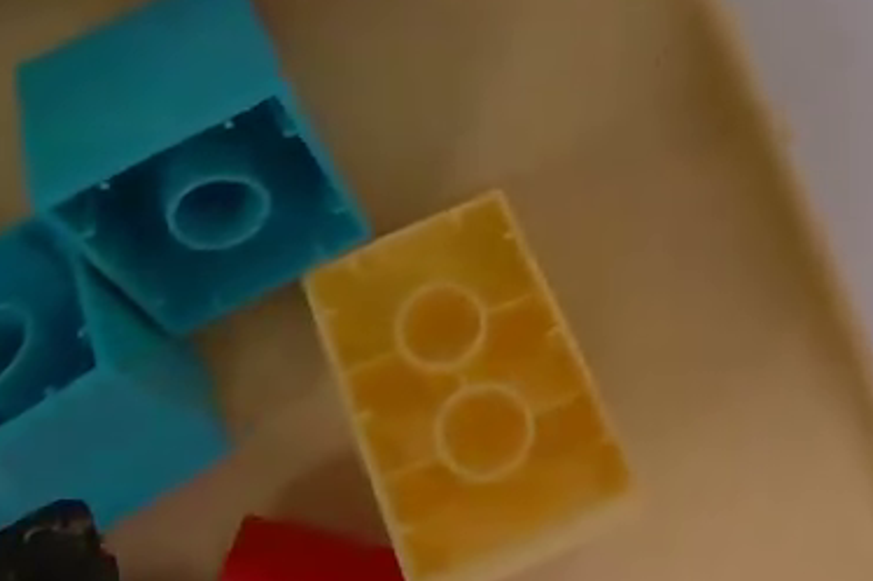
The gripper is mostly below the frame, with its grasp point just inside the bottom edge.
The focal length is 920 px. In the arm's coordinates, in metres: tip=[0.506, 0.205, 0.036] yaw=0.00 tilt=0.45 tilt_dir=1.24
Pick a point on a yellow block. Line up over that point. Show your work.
Yellow block: at (486, 439)
Spot straight below the gripper: (519, 492)
Gap right in the picture ≈ -0.003 m
Gap up in the picture ≈ 0.005 m
Picture right, in the arm's axes = (cos(yaw), sin(yaw)) = (cos(0.00), sin(0.00)) = (1.000, 0.000)
Picture up, in the arm's axes = (-sin(yaw), cos(yaw)) = (0.000, 1.000)
Move = gap right × picture right + gap up × picture up = -0.003 × (1.000, 0.000) + 0.005 × (0.000, 1.000) = (-0.003, 0.005) m
Goal = tip + move = (0.506, 0.205) + (-0.003, 0.005) = (0.503, 0.210) m
Distance to move = √((-0.003)² + 0.005²) = 0.006 m
Lined up before moving (within 0.02 m)? 0.006 < 0.02, so yes
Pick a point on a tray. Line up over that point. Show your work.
Tray: at (533, 43)
Spot straight below the gripper: (519, 492)
Gap right in the picture ≈ 0.006 m
Gap up in the picture ≈ 0.062 m
Picture right, in the arm's axes = (cos(yaw), sin(yaw)) = (cos(0.00), sin(0.00)) = (1.000, 0.000)
Picture up, in the arm's axes = (-sin(yaw), cos(yaw)) = (0.000, 1.000)
Move = gap right × picture right + gap up × picture up = 0.006 × (1.000, 0.000) + 0.062 × (0.000, 1.000) = (0.006, 0.062) m
Goal = tip + move = (0.506, 0.205) + (0.006, 0.062) = (0.512, 0.267) m
Distance to move = √(0.006² + 0.062²) = 0.062 m
Lined up before moving (within 0.02 m)? 0.062 ≥ 0.02, so no
